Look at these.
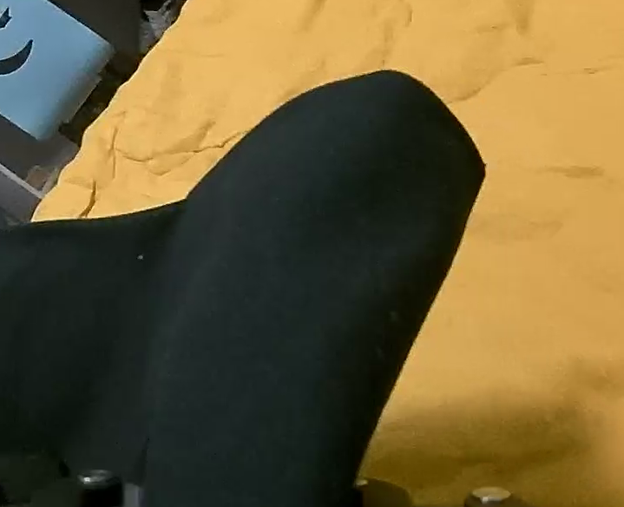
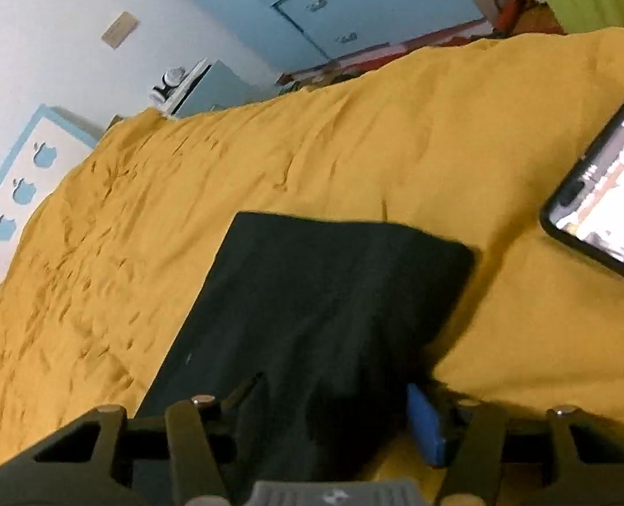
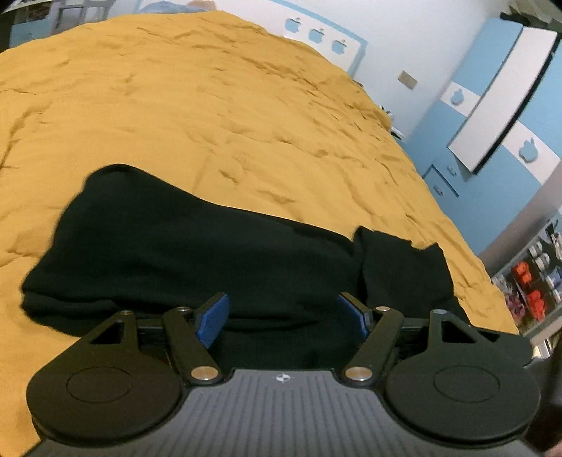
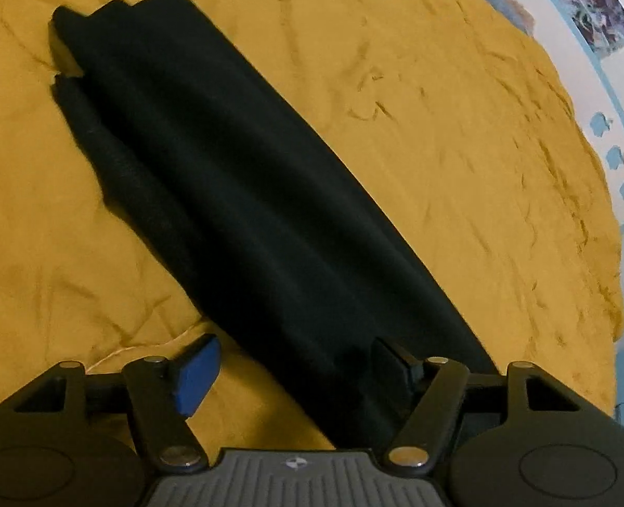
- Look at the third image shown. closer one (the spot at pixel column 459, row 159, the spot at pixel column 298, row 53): the spot at pixel column 298, row 53
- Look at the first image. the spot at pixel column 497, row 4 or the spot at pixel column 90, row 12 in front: the spot at pixel column 497, row 4
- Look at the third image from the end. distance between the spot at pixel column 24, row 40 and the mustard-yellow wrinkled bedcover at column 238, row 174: 1.816 m
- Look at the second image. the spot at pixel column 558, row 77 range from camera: 0.185 m
